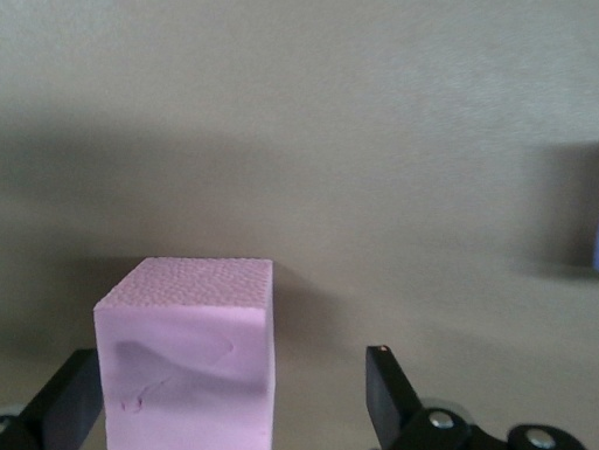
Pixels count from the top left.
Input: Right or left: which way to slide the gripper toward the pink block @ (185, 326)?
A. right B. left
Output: B
